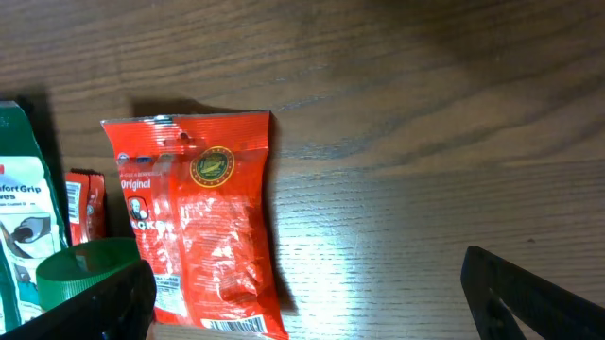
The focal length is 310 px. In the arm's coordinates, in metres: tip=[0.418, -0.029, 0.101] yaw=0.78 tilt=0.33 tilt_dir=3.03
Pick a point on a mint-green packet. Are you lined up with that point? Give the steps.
Mint-green packet: pixel (32, 226)
Going straight down, the gripper lands at: (336, 194)
Error right in the picture ~ -0.247 m
Error up in the picture ~ -0.041 m
Picture right, in the arm's axes = (cos(yaw), sin(yaw)) = (cos(0.78), sin(0.78)) = (0.711, 0.703)
Picture up, in the arm's axes = (-sin(yaw), cos(yaw)) = (-0.703, 0.711)
Move = error right * picture right + error up * picture up = -0.247 * (0.711, 0.703) + (-0.041) * (-0.703, 0.711) = (-0.147, -0.203) m
Target = tip + move = (0.418, -0.029) + (-0.147, -0.203) = (0.271, -0.232) m
Length of the move = sqrt((-0.147)**2 + (-0.203)**2) = 0.251 m
Lined up (within 0.02 m)? 0.251 >= 0.02, so no
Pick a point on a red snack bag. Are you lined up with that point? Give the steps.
Red snack bag: pixel (85, 184)
Going straight down, the gripper lands at: (336, 194)
Error right in the picture ~ -0.197 m
Error up in the picture ~ -0.005 m (as if seen from straight overhead; perspective puts the point's pixel above the landing spot)
Picture right, in the arm's axes = (cos(yaw), sin(yaw)) = (cos(0.78), sin(0.78)) = (0.711, 0.703)
Picture up, in the arm's axes = (-sin(yaw), cos(yaw)) = (-0.703, 0.711)
Move = error right * picture right + error up * picture up = -0.197 * (0.711, 0.703) + (-0.005) * (-0.703, 0.711) = (-0.137, -0.142) m
Target = tip + move = (0.418, -0.029) + (-0.137, -0.142) = (0.281, -0.171) m
Length of the move = sqrt((-0.137)**2 + (-0.142)**2) = 0.197 m
Lined up (within 0.02 m)? 0.197 >= 0.02, so no
